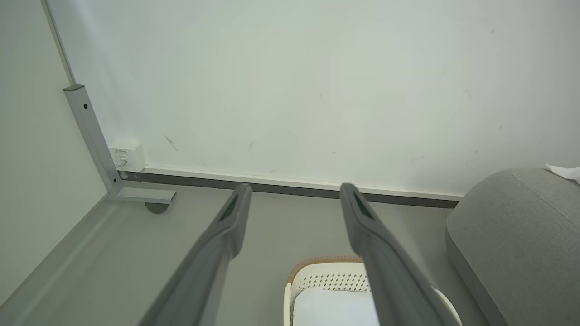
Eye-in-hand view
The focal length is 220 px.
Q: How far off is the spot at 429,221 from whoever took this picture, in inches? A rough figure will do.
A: ~32 inches.
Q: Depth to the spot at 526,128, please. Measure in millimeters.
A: ~681 millimeters.
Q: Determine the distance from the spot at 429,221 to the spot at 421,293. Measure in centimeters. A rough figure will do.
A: ~90 centimeters.
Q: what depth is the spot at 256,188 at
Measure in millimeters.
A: ~833 millimeters.
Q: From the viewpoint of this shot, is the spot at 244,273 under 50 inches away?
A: Yep.
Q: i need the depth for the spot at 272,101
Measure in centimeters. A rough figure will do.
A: ~65 centimeters.
